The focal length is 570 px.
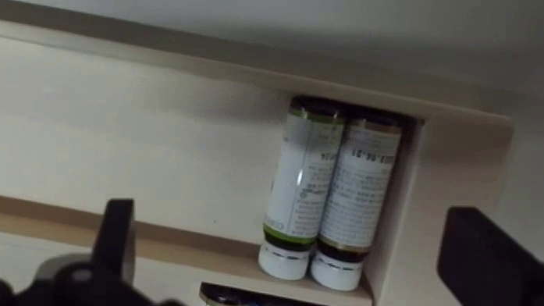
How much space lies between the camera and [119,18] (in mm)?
240

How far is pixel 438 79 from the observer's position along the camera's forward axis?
0.266 metres

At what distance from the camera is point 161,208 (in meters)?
0.260

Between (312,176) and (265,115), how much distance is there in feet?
0.113

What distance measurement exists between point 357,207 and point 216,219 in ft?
0.207

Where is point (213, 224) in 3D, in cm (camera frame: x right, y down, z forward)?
(-2.7, 3.3, 26.5)

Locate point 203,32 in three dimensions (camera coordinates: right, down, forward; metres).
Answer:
(-0.030, -0.052, 0.247)

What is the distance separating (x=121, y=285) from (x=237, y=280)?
145 mm

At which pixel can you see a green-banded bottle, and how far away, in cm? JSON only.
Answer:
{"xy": [303, 175], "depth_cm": 24.6}

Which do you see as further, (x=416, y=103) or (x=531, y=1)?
(x=531, y=1)

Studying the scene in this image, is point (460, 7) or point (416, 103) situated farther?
point (460, 7)

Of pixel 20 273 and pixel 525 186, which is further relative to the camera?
pixel 525 186

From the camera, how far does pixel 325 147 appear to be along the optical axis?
24.5 centimetres

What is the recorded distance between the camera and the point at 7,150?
0.798 ft

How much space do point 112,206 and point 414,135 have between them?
14.1 cm

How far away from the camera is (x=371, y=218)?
0.825 ft

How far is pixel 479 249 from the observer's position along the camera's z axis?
0.149 meters

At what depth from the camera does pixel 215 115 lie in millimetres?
254

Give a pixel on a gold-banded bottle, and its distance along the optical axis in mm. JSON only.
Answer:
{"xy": [360, 187], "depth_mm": 247}
